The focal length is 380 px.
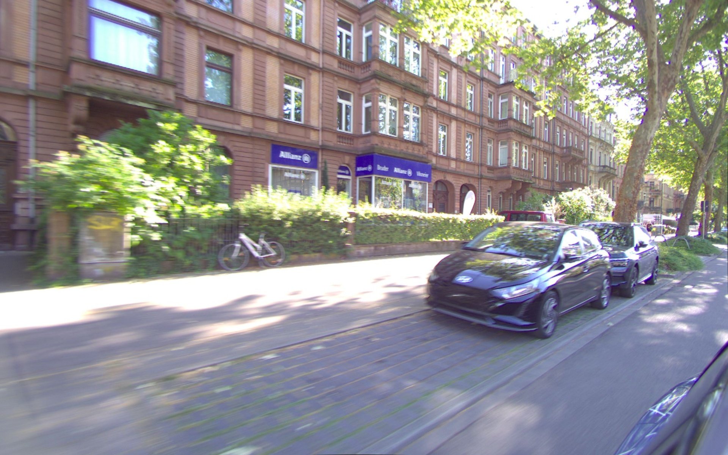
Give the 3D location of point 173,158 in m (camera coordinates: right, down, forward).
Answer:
(-4.64, -1.56, 9.41)

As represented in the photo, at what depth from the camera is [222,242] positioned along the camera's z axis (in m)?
10.6

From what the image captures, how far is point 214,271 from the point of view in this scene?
8.95 m

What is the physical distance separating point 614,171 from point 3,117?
6043 cm

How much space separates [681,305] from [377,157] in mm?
14072

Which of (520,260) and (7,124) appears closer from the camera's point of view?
(520,260)

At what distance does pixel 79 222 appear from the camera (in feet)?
23.2

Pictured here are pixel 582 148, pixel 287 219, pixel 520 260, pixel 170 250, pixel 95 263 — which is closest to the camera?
pixel 520 260

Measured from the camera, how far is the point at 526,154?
32269 millimetres

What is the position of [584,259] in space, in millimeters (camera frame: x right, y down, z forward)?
(3456, 528, 5769)

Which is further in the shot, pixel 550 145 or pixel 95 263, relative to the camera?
pixel 550 145

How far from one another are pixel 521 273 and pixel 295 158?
14412 millimetres

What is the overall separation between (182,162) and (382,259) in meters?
6.65

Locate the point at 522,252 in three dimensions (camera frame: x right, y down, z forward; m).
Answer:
(2.36, 0.41, 5.46)

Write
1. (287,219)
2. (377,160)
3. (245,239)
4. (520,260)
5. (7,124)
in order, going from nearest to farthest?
(520,260) → (245,239) → (287,219) → (7,124) → (377,160)

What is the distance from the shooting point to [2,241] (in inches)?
444

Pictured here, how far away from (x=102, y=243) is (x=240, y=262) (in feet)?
9.98

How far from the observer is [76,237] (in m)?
7.31

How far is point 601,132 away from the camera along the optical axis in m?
50.4

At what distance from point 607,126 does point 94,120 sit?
60239mm

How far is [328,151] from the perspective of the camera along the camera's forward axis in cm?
1890

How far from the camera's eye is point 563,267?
206 inches

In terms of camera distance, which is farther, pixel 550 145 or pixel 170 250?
pixel 550 145
